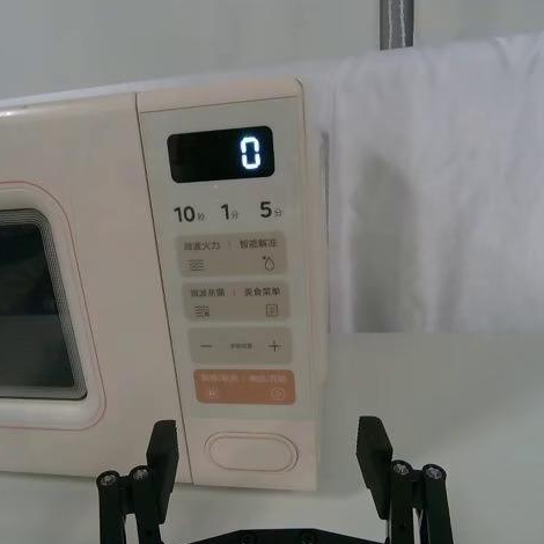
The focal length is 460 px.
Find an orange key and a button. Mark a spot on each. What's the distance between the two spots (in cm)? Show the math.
Orange key: pixel (247, 387), depth ~ 26.1 cm
Button: pixel (251, 451), depth ~ 27.6 cm
Difference across the image ~ 4.3 cm
Depth difference = 27.6 - 26.1 = 1.5 cm
Total distance = sqrt(difference across the image**2 + depth difference**2) = sqrt(4.3**2 + 1.5**2) = 4.6 cm
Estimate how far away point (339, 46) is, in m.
0.603
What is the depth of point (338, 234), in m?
0.568
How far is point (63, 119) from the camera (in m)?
0.227
